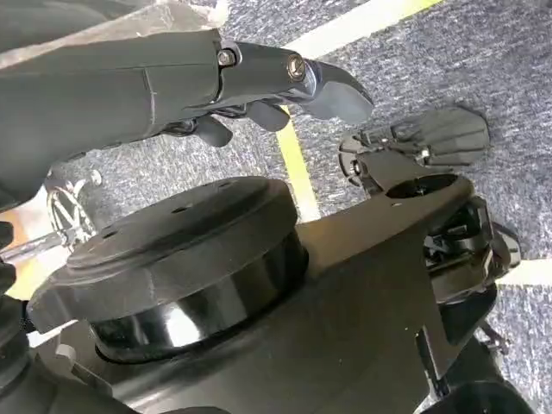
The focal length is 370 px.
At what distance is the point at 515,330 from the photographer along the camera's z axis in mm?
640

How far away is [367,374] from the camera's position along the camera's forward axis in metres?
0.174

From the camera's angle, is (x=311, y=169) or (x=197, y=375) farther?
(x=311, y=169)

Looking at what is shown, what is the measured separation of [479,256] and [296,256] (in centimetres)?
12.3

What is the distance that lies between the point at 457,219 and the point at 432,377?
0.315ft

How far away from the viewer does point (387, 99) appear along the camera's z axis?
0.617m

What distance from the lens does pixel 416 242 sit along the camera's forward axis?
196 mm

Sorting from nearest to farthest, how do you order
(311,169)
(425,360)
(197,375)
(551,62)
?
(197,375), (425,360), (551,62), (311,169)

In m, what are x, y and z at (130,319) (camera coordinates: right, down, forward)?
(-0.056, 0.043, 0.140)

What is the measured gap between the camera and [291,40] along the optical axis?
2.206ft

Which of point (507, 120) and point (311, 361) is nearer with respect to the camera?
point (311, 361)

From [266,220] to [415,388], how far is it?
128 millimetres

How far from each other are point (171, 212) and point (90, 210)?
130.0 centimetres

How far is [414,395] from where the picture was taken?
0.197 meters

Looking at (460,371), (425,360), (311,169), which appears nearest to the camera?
(425,360)

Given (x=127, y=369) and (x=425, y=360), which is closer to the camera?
(x=127, y=369)

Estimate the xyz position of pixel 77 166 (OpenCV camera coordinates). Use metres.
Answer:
(-0.681, -0.137, 1.243)

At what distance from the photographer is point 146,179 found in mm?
1073

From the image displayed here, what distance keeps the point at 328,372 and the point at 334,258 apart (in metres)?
0.051

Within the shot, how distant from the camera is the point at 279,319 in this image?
14.9 cm

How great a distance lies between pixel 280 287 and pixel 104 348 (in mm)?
81

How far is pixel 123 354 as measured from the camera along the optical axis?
150mm

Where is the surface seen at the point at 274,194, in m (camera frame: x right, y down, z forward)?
(-0.001, -0.006, 0.164)
